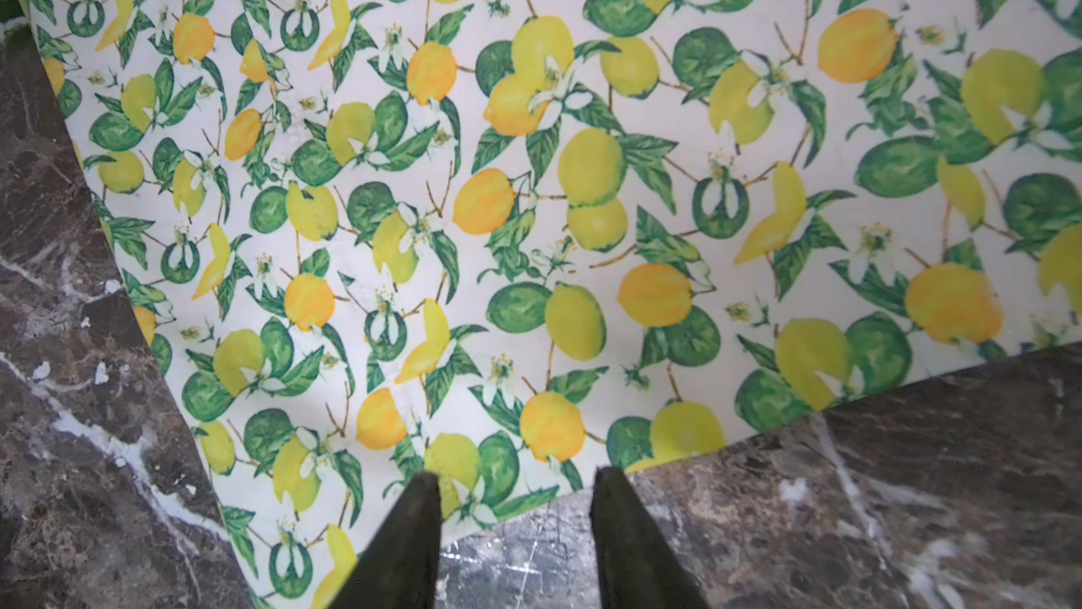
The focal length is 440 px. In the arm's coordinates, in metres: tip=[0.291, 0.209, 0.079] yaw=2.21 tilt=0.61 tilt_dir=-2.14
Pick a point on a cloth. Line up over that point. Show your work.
Cloth: pixel (571, 166)
Spot straight below the gripper: (555, 413)
Gap right in the image ≈ 0.009 m
Gap up in the image ≈ 0.082 m
Image right, in the arm's axes = (cos(yaw), sin(yaw)) = (cos(2.21), sin(2.21)) = (-0.597, 0.803)
Image up, in the arm's axes = (-sin(yaw), cos(yaw)) = (-0.803, -0.597)
Move = gap right · image right + gap up · image up = 0.009 · (-0.597, 0.803) + 0.082 · (-0.803, -0.597) = (-0.071, -0.042) m
New position = tip + move = (0.291, 0.209) + (-0.071, -0.042) = (0.220, 0.167) m
Distance to move = √((-0.071)² + (-0.042)²) = 0.082 m
Lined up already (within 0.02 m)? 0.082 ≥ 0.02, so no
